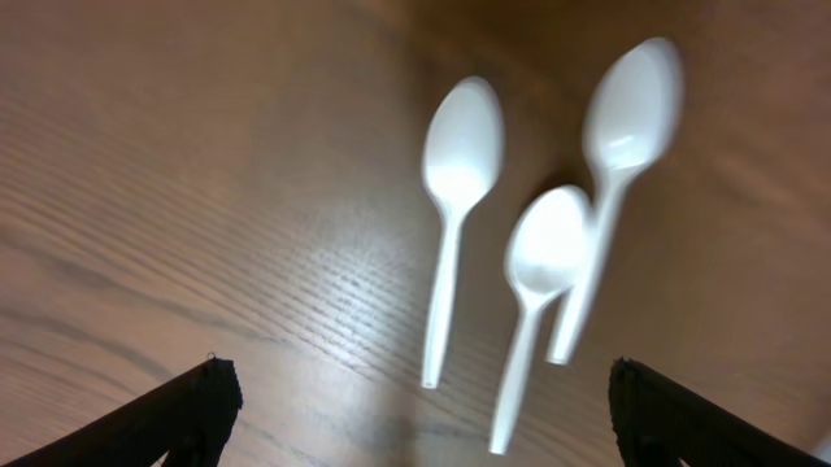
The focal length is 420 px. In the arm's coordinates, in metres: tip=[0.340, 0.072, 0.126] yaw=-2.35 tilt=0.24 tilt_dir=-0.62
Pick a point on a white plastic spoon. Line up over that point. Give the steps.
White plastic spoon: at (547, 252)
Going straight down, the gripper lands at: (426, 241)
Gap right in the image ≈ 0.062 m
Gap up in the image ≈ -0.003 m
Image right, in the arm's axes = (cos(yaw), sin(yaw)) = (cos(-2.35), sin(-2.35)) = (-0.703, -0.711)
Image up, in the arm's axes = (-sin(yaw), cos(yaw)) = (0.711, -0.703)
Move = gap right * image right + gap up * image up = 0.062 * (-0.703, -0.711) + (-0.003) * (0.711, -0.703) = (-0.046, -0.042) m
Goal = tip + move = (0.340, 0.072) + (-0.046, -0.042) = (0.294, 0.030) m
Length of the move = sqrt((-0.046)^2 + (-0.042)^2) = 0.062 m
Already lined up (within 0.02 m)? 0.062 >= 0.02, so no
